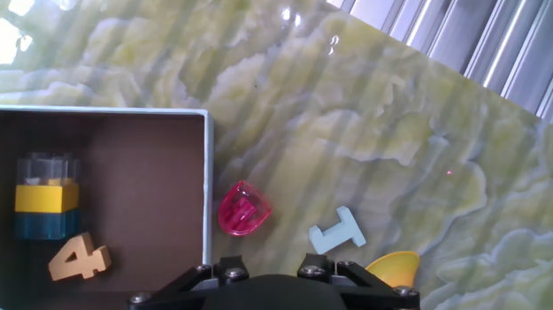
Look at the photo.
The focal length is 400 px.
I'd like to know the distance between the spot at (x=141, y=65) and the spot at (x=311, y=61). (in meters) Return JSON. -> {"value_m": 0.140}
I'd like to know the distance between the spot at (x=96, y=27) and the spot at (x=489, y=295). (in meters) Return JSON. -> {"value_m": 0.407}
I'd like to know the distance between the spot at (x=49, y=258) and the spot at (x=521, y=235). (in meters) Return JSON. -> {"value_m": 0.402}
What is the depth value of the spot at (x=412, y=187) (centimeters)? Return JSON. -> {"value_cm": 35.0}
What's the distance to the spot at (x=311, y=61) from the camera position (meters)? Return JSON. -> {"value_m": 0.339}
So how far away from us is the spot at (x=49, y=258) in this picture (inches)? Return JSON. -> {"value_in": 12.6}
